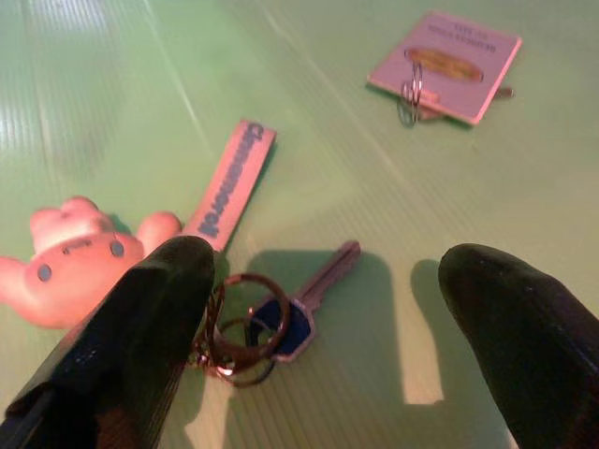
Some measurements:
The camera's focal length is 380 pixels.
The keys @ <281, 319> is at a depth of 11.2 cm.
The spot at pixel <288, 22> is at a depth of 21.4 cm.
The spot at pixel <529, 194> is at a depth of 15.4 cm.
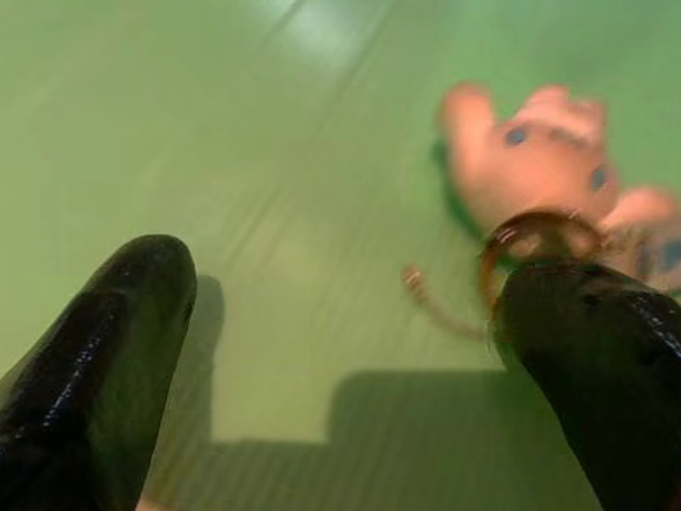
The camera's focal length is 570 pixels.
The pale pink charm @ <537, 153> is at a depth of 11.4 cm.
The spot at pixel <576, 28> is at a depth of 17.5 cm.
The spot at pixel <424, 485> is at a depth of 9.6 cm.
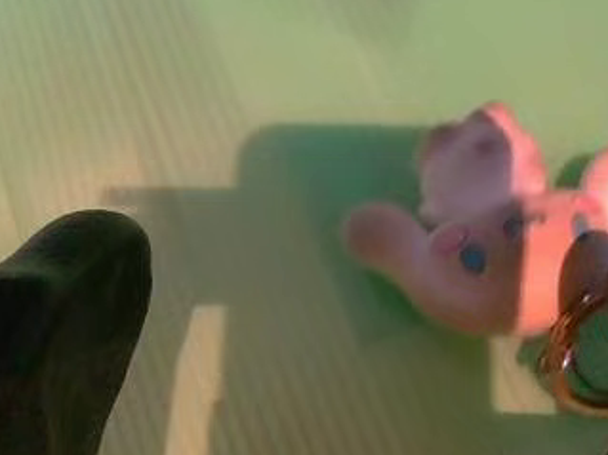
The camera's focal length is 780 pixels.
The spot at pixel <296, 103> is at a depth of 16.9 cm.
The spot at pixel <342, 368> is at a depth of 14.6 cm.
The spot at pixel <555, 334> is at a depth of 13.0 cm.
